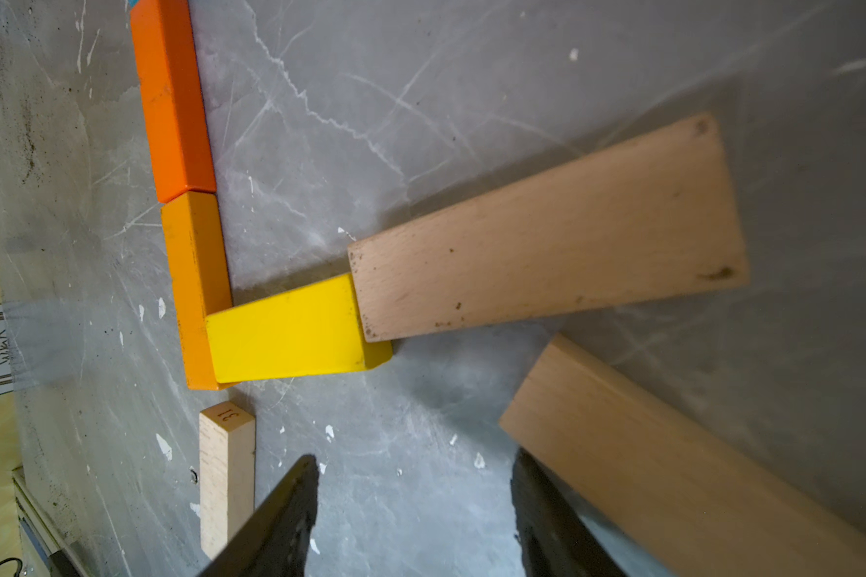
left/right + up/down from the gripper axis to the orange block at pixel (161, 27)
Left by 11.5 cm; up by 11.9 cm.
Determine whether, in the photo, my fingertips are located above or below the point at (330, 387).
Below.
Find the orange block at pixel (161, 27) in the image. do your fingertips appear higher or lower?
Lower.
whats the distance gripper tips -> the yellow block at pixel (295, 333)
6.0 cm.
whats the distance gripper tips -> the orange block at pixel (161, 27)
20.6 cm.
